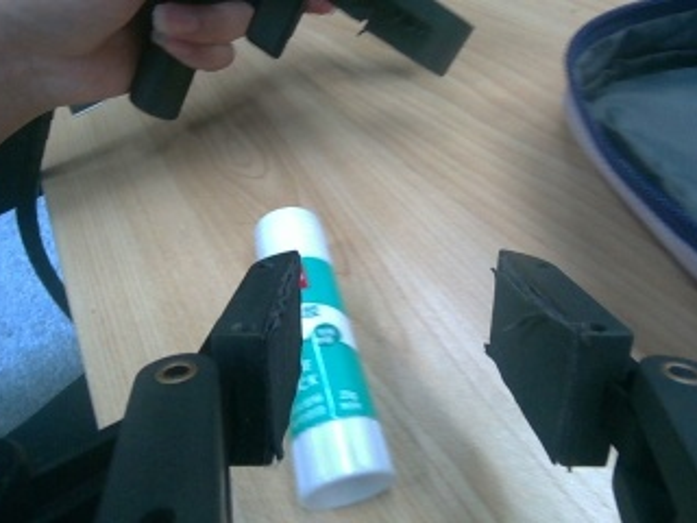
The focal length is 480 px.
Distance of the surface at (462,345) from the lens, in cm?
15.3 cm
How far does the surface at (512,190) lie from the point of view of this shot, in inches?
7.5 in
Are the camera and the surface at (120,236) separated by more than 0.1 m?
Yes
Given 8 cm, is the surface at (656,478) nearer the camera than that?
Yes
